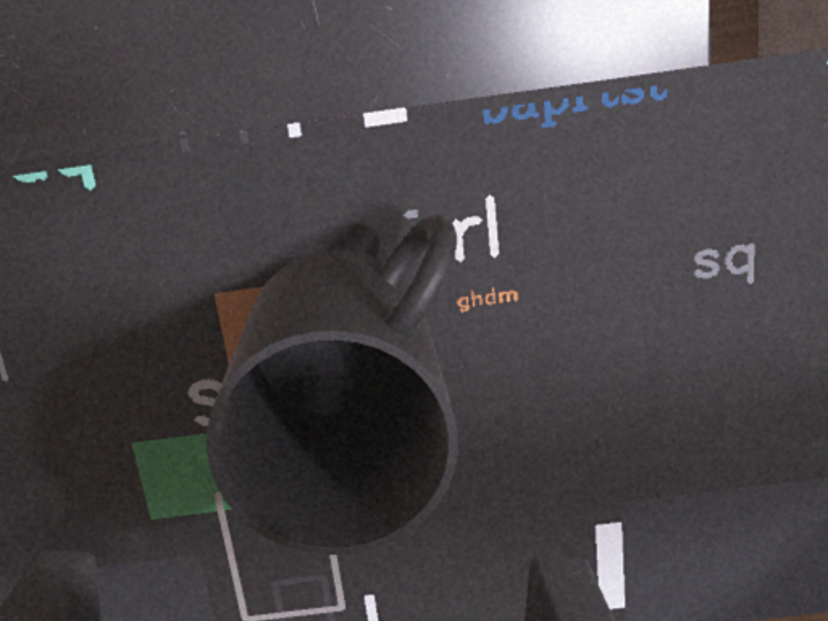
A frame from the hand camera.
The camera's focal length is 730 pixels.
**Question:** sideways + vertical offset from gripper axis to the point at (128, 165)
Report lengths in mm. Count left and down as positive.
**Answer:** 87, -76

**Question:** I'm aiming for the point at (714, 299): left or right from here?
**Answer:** right

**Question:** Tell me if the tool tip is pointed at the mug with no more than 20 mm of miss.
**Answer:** no

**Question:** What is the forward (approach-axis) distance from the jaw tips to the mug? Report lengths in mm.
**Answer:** 168

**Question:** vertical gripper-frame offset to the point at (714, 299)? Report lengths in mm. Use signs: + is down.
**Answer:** -16

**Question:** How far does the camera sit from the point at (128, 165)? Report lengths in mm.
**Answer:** 307

